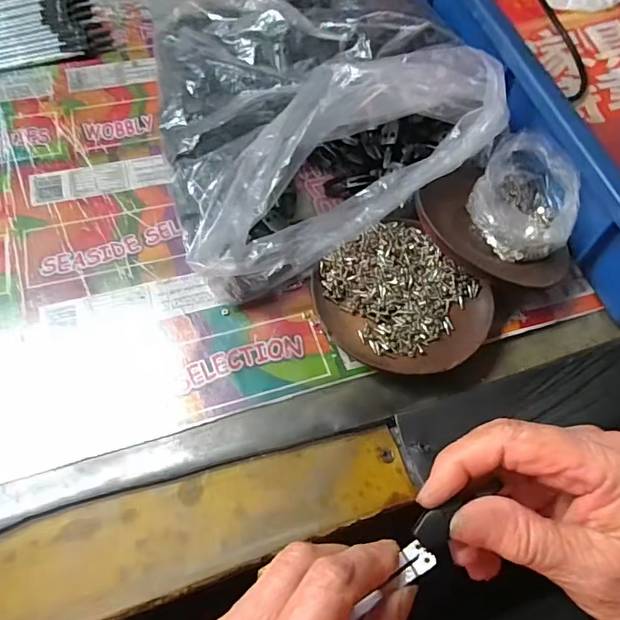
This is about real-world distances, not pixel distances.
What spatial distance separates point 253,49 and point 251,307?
23.2cm

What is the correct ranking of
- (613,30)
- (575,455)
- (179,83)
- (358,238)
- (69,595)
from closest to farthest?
1. (575,455)
2. (69,595)
3. (358,238)
4. (179,83)
5. (613,30)

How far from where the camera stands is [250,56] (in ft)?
1.339

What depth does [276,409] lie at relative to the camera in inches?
11.05

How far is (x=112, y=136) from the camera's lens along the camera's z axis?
0.387 meters

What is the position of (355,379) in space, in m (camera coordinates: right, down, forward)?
(0.028, 0.043, 0.292)

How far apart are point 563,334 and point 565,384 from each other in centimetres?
4.3

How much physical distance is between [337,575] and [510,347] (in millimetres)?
205

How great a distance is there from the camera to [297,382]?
292 mm

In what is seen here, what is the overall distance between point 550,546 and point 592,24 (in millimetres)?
530

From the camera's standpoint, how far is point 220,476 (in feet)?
0.874

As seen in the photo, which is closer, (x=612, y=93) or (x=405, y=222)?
(x=405, y=222)

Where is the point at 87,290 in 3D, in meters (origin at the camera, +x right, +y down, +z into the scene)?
(-0.143, -0.012, 0.320)

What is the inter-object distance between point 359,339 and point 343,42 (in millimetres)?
258

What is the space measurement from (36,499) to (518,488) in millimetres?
241

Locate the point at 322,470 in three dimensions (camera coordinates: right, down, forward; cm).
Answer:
(0.7, 9.0, 26.6)

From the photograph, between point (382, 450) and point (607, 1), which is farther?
point (607, 1)

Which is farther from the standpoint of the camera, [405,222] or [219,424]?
[405,222]

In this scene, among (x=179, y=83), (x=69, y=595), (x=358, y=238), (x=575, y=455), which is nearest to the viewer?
(x=575, y=455)

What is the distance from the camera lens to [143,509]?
25.8 centimetres

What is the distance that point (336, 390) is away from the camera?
11.34 inches

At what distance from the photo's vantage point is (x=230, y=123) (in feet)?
1.189

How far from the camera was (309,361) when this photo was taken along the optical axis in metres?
0.300
